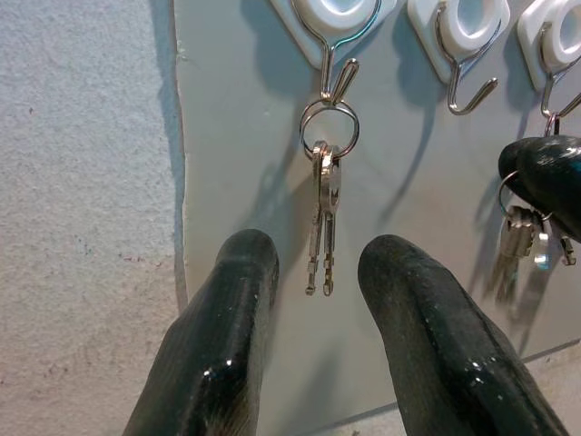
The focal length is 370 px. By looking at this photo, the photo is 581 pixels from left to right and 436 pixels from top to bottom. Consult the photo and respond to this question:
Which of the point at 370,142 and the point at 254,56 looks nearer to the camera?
the point at 254,56

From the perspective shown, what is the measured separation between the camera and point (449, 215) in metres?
0.179

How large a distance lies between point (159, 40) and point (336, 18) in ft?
0.195

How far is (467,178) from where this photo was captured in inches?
6.92

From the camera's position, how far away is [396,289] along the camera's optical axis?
0.256ft

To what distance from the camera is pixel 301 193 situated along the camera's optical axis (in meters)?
0.144

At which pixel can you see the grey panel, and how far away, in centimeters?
(236, 137), 13.0 centimeters

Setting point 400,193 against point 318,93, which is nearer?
point 318,93

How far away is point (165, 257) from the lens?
0.138 meters

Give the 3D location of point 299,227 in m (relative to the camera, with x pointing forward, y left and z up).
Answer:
(0.148, -0.002, -0.003)

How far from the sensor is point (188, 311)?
0.068 metres

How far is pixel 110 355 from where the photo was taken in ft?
0.468

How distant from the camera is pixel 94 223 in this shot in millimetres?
125

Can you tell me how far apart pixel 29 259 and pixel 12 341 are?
32 mm

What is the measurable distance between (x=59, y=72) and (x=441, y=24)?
13.5 centimetres

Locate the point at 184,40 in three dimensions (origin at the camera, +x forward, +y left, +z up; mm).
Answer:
(117, 35, 58)

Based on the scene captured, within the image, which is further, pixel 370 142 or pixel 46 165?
pixel 370 142

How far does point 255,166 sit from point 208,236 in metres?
0.032
